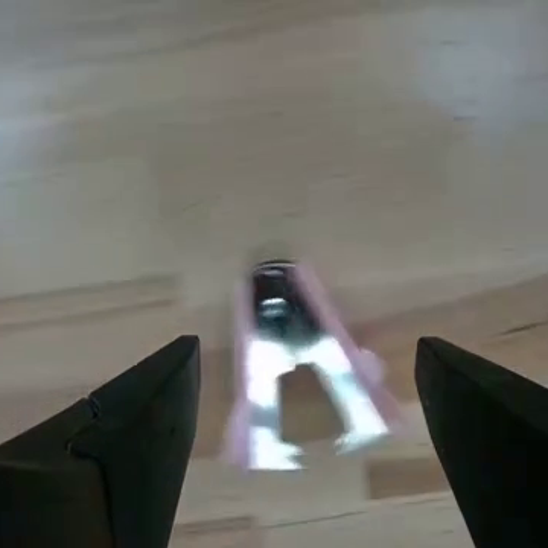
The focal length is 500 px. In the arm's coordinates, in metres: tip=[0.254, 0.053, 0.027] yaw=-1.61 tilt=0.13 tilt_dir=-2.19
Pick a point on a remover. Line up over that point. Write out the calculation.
Remover: at (289, 366)
Spot straight below the gripper: (289, 309)
Offset right in the picture ≈ 0.001 m
Offset up in the picture ≈ -0.019 m
Picture right, in the arm's axes = (cos(yaw), sin(yaw)) = (cos(-1.61), sin(-1.61)) = (-0.039, -0.999)
Picture up, in the arm's axes = (-sin(yaw), cos(yaw)) = (0.999, -0.039)
Move = offset right * picture right + offset up * picture up = 0.001 * (-0.039, -0.999) + (-0.019) * (0.999, -0.039) = (-0.019, 0.000) m
Goal = tip + move = (0.254, 0.053) + (-0.019, 0.000) = (0.235, 0.053) m
Distance to move = sqrt((-0.019)^2 + 0.000^2) = 0.019 m
Lined up already (within 0.02 m)? 0.019 < 0.02, so yes
